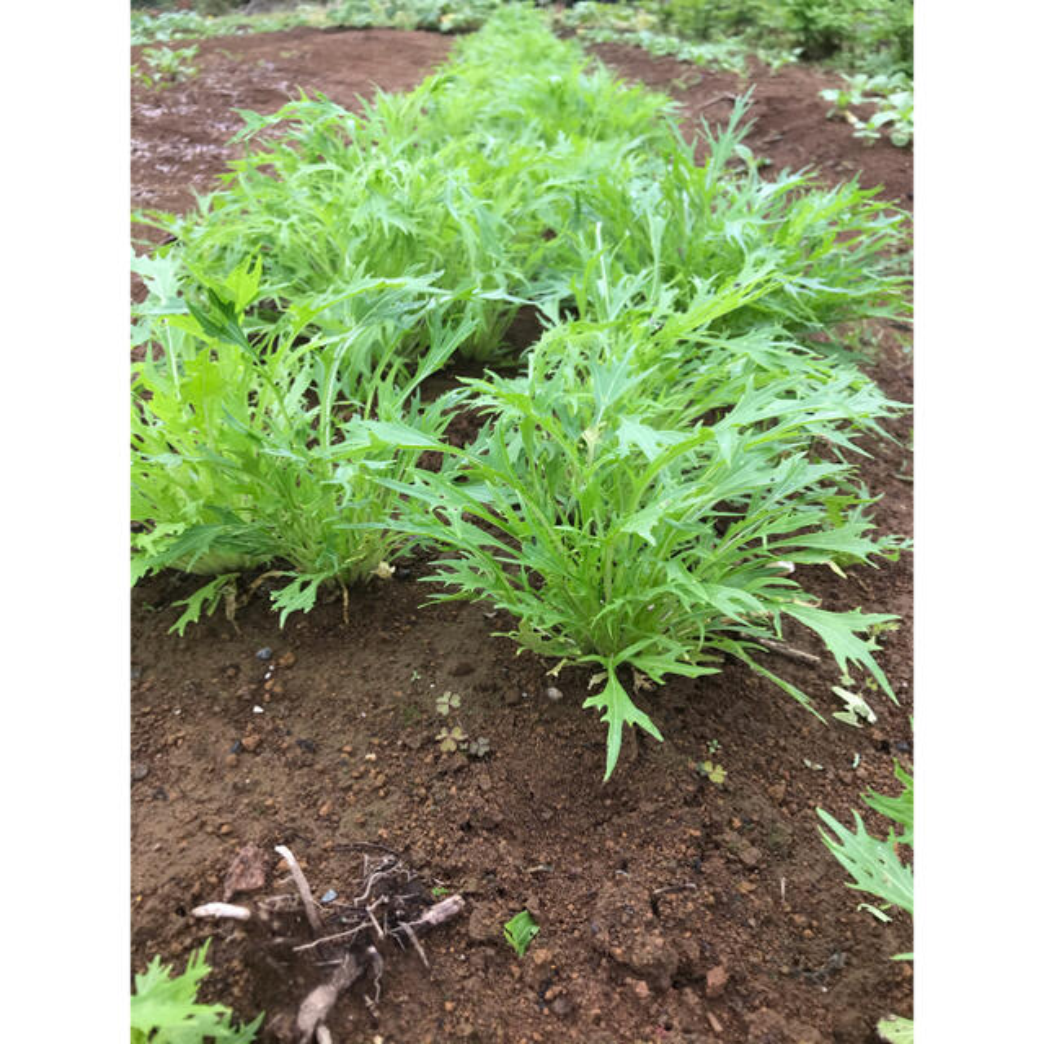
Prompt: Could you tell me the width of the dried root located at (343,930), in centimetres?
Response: 11.8

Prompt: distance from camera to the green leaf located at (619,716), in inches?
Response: 30.9

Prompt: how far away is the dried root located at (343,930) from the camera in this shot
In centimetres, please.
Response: 72.5

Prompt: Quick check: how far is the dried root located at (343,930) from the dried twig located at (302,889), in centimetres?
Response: 3.7

